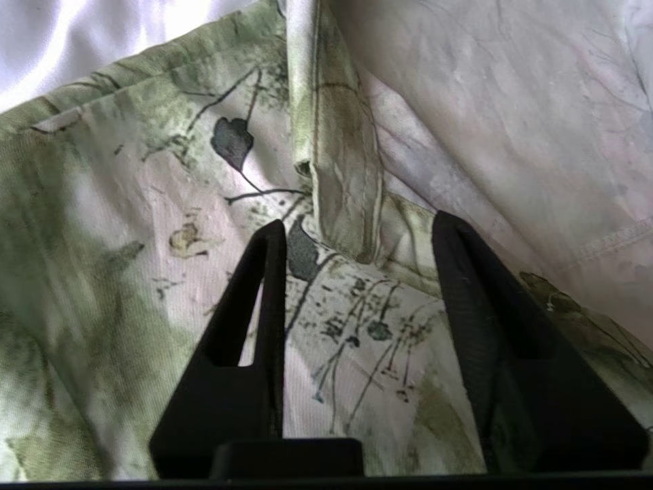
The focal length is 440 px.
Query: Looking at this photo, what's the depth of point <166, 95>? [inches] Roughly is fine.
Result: 6 inches or so.
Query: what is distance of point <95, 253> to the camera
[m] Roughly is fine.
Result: Roughly 0.14 metres from the viewpoint.
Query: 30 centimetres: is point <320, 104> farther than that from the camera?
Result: no
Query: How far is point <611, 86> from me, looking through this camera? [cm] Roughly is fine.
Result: The camera is 22 centimetres from point <611, 86>.
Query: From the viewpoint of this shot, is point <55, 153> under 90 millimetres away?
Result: no
